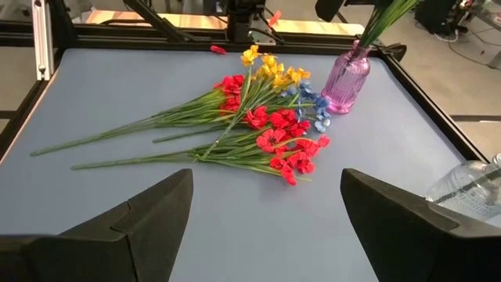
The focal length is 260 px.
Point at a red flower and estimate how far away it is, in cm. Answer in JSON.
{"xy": [268, 139], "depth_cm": 36.7}
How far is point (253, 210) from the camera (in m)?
0.335
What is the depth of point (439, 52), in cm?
283.0
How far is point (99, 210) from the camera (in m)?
0.310
